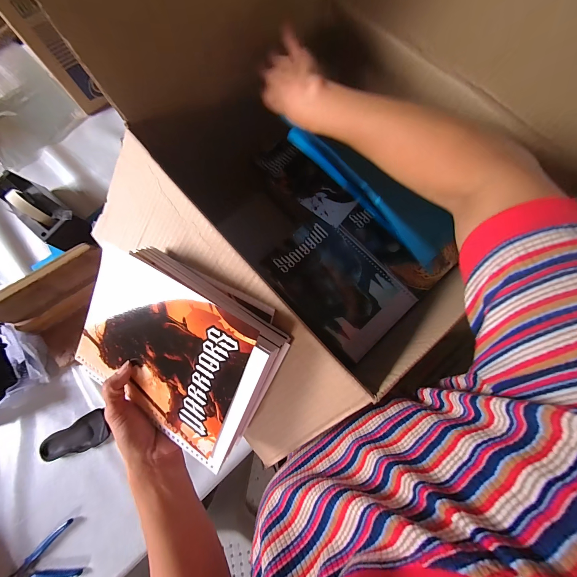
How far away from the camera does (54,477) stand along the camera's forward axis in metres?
0.46

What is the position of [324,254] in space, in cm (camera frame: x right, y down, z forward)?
(6.3, -5.9, 44.2)

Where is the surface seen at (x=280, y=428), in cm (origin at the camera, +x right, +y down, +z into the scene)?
(-0.9, 15.6, 28.2)

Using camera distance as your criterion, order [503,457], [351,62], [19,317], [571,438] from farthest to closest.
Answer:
[19,317] > [351,62] > [503,457] > [571,438]

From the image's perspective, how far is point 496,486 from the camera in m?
0.14

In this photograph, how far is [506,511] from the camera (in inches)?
5.27

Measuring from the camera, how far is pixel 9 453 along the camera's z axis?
1.574ft

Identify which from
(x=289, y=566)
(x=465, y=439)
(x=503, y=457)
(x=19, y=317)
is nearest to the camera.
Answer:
(x=503, y=457)

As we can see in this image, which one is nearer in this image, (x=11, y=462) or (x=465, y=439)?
(x=465, y=439)

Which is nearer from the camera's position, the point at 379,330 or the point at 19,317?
the point at 379,330

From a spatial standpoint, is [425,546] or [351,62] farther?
[351,62]

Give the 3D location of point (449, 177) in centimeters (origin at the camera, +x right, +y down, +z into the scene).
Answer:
(13.7, -9.5, 21.6)

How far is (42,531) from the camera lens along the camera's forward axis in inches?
17.53

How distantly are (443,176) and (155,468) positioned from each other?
0.39 metres

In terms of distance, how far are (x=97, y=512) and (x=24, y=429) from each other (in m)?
0.22

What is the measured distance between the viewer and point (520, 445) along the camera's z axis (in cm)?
14.3

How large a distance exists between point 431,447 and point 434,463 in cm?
1.1

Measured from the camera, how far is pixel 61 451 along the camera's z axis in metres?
0.47

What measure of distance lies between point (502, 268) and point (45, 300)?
683mm

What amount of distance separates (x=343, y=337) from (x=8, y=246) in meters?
0.77

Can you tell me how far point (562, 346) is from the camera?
5.48 inches

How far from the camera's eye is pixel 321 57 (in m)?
0.41

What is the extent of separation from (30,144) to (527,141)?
1011mm
